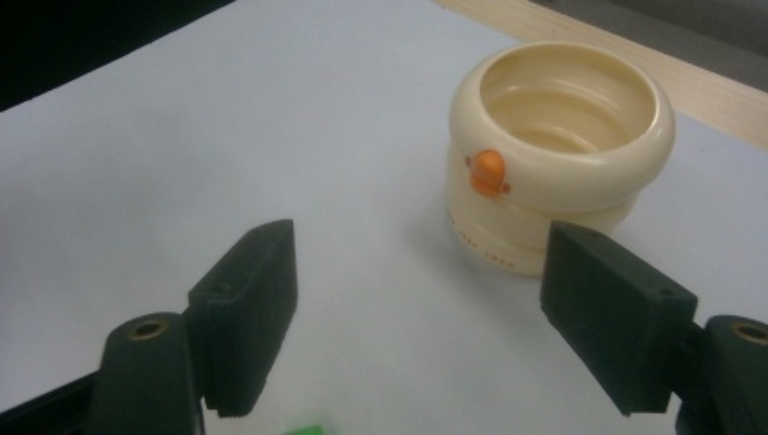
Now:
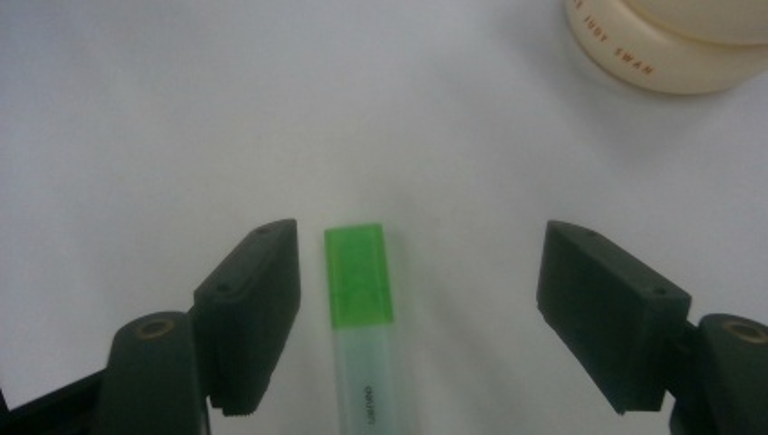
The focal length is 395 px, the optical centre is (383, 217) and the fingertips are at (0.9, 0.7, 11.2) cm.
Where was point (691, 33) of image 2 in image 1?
[528, 244]
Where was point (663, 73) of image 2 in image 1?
[521, 266]
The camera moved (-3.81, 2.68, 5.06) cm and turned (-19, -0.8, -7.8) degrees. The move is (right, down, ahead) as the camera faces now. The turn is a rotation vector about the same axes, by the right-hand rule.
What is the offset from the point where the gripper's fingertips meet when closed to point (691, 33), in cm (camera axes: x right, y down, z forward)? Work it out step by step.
In image 1: (528, 244)
Lens distortion: small
With the camera's turn undone = (528, 244) rotated by (19, 0.8, 7.8) degrees = (542, 132)
Shift in x = 542 - 691 = -149 px
Pixels from centre = 542 - 383 = 159 px
Depth = (focal length * move right - pixels from centre * move ahead) / shift = (395 * (-3.81) - 159 * 5.06) / (-149) = (-1504.95 - 804.54) / (-149) = -2309.49 / (-149) = 15.5 cm
Right of the camera = (x - centre x) * depth / focal length = (691 - 383) * 15.5 / 395 = 12.1 cm
Down from the camera = (y - centre y) * depth / focal length = (33 - 217) * 15.5 / 395 = -7.2 cm
Offset = (right, down, depth) - fingertips = (12.1, -7.2, 15.5) - (0.9, 0.7, 11.2) = (11.2, -7.9, 4.3) cm
Between the fingers? no
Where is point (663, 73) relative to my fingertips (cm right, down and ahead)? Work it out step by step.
In image 1: (521, 266)
Lens distortion: small
With the camera's turn undone = (521, 266) rotated by (19, 0.8, 7.8) degrees = (529, 153)
Shift in x = 529 - 663 = -134 px
Pixels from centre = 529 - 383 = 146 px
Depth = (focal length * move right - pixels from centre * move ahead) / shift = (395 * (-3.81) - 146 * 5.06) / (-134) = (-1504.95 - 738.76) / (-134) = -2243.71 / (-134) = 16.7 cm
Right of the camera ~ 12.0 cm
Down from the camera ~ -6.2 cm
Offset = (right, down, depth) - fingertips = (12.0, -6.2, 16.7) - (0.9, 0.7, 11.2) = (11.1, -6.9, 5.5) cm
Between the fingers? no
